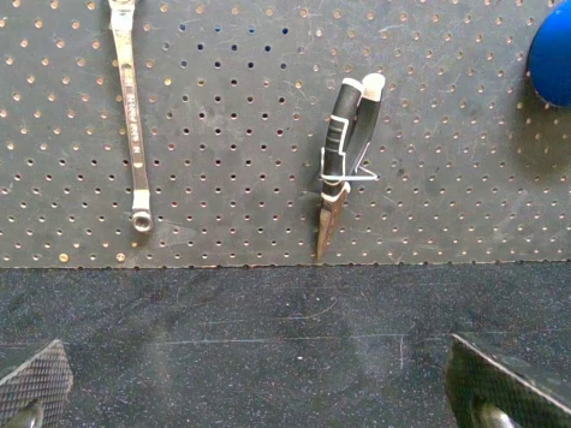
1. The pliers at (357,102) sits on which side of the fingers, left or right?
right
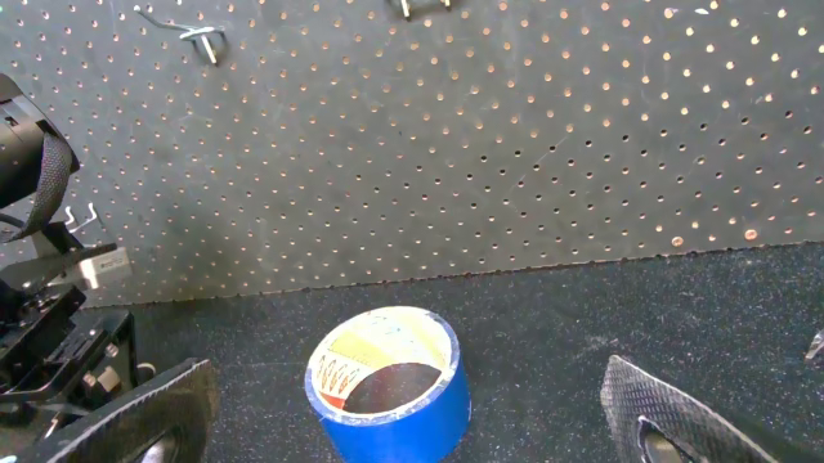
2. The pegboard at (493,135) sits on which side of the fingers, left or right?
right
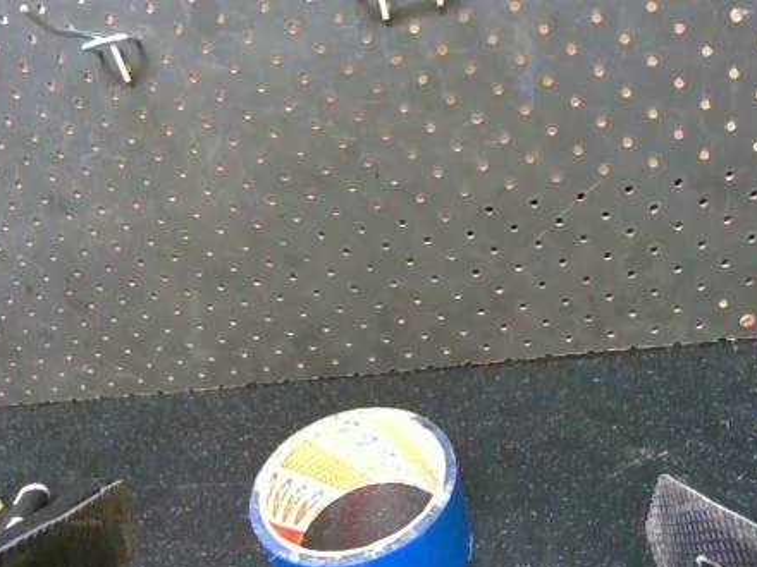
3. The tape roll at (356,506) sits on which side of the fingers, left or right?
left
